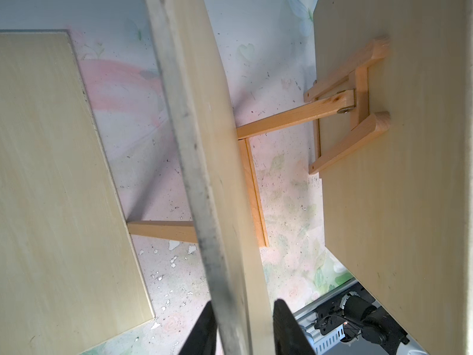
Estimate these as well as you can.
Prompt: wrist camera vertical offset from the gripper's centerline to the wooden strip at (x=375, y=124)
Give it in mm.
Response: 53 millimeters up

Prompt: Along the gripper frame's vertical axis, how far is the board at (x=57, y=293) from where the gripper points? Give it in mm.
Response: 180 millimeters down

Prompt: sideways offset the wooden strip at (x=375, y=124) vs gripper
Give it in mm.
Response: 130 millimeters right

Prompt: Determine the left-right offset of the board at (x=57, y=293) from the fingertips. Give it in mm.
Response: 287 millimeters left

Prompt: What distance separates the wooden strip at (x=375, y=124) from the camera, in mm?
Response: about 199 millimeters

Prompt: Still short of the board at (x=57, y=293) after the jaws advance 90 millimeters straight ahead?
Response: yes

